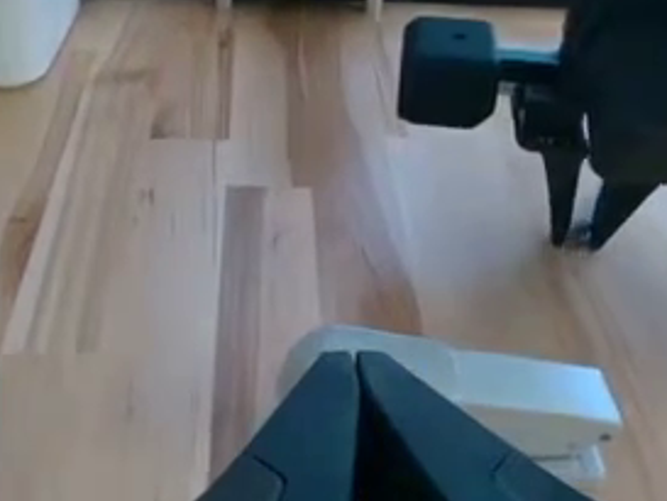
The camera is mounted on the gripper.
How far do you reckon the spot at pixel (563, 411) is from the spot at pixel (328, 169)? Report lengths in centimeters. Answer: 19.7
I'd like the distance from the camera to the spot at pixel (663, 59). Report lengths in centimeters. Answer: 30.2
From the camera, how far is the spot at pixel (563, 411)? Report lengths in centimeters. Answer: 27.3
